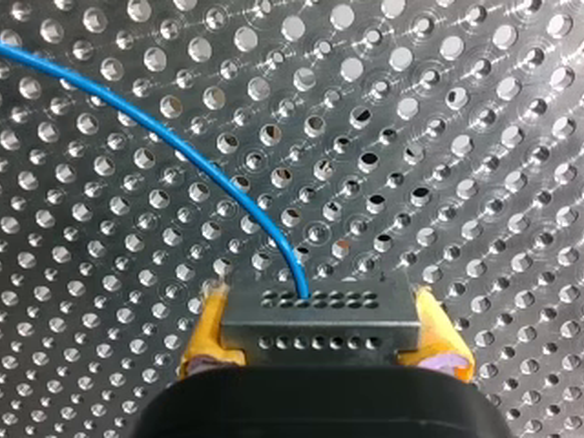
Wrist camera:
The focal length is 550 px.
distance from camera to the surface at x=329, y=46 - 223 millimetres.
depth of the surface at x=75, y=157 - 259 millimetres.
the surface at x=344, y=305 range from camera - 116 millimetres.
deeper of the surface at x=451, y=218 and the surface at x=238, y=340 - The surface at x=451, y=218.
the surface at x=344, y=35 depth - 221 millimetres.
